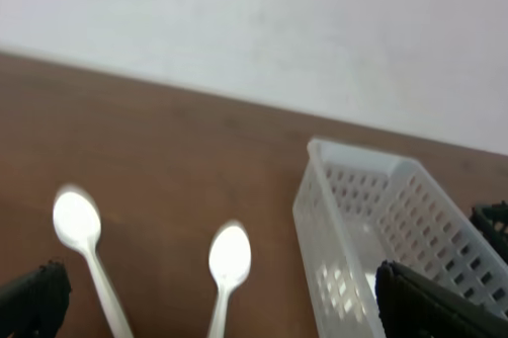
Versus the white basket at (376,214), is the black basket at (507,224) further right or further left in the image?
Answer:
right
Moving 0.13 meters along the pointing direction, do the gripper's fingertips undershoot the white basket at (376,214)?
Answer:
yes
